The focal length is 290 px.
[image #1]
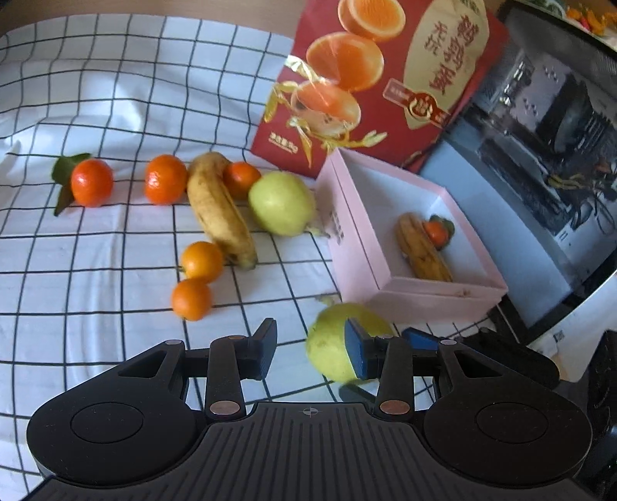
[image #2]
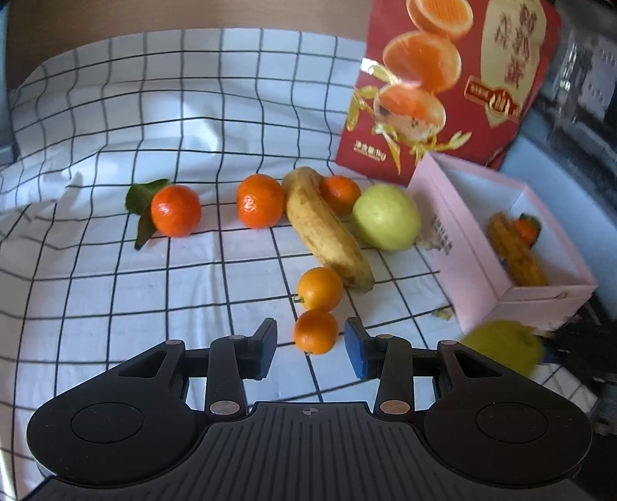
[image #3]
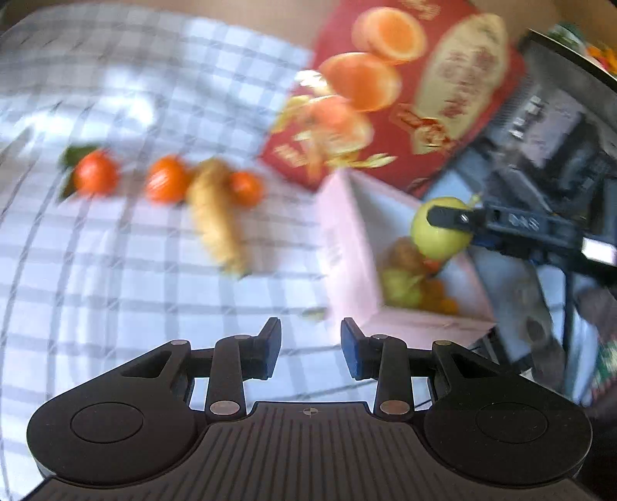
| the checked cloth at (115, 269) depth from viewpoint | 195 millimetres |
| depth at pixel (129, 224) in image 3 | 226 millimetres |
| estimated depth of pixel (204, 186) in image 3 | 247 millimetres |
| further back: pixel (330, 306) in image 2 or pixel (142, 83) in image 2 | pixel (142, 83) in image 2 |
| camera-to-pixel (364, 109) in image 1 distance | 312 millimetres |
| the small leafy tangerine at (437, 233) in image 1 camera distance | 367 millimetres |
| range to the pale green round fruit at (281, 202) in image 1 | 254 millimetres |
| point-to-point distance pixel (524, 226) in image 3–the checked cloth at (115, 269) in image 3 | 307 millimetres |
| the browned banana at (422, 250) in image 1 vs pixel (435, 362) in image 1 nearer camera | pixel (435, 362) in image 1 |
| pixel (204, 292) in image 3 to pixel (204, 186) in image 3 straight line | 96 millimetres |
